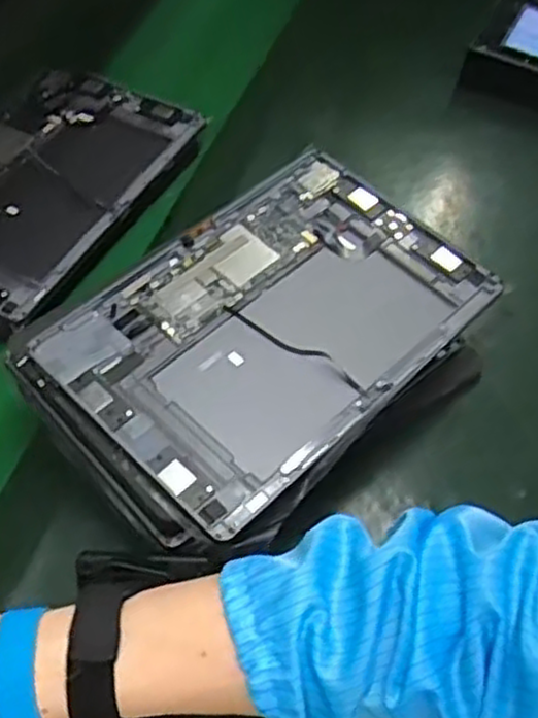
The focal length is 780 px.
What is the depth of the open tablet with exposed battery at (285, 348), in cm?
47.7
